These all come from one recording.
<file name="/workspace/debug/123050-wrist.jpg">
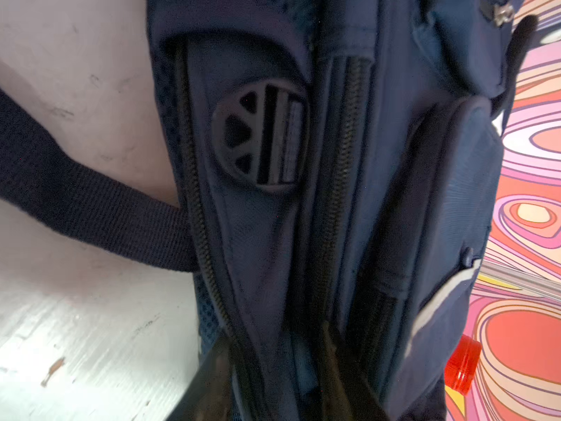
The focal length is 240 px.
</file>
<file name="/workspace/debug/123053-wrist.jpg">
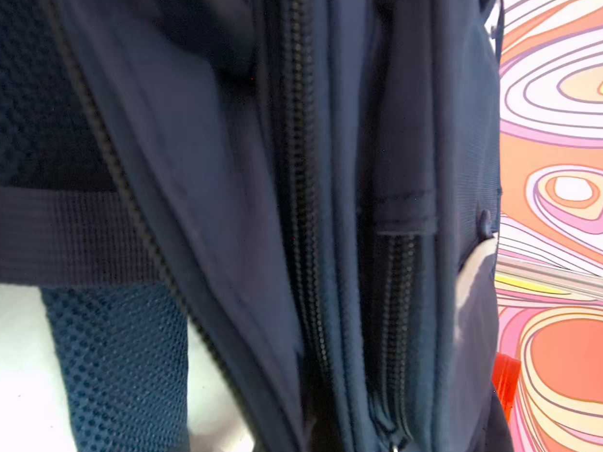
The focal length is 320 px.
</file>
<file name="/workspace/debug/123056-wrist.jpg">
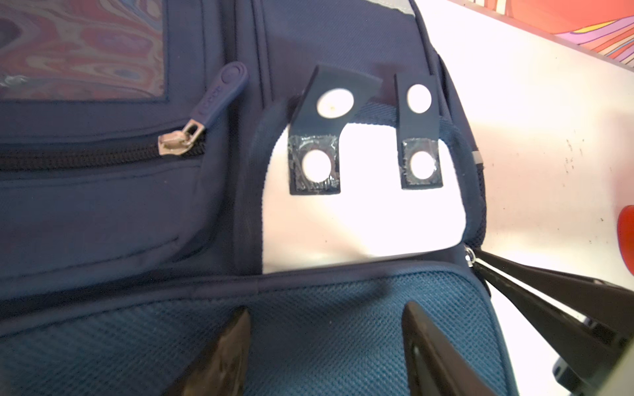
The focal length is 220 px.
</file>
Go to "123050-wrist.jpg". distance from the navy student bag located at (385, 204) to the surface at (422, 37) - 69 mm
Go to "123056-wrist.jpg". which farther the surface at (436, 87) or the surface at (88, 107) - the surface at (436, 87)
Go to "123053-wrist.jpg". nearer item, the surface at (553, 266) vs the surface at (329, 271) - the surface at (329, 271)
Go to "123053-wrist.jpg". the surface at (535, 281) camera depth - 790 mm
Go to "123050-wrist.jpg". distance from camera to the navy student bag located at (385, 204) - 96 mm
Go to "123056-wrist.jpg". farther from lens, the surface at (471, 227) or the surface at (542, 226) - the surface at (542, 226)
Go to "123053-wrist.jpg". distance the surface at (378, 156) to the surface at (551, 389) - 831 mm
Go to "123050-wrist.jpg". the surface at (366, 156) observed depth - 81 mm
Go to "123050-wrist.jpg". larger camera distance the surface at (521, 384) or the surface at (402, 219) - the surface at (521, 384)
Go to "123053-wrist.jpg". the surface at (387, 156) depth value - 76 mm
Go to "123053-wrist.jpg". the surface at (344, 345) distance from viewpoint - 80 mm
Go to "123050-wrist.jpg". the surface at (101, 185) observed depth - 84 mm
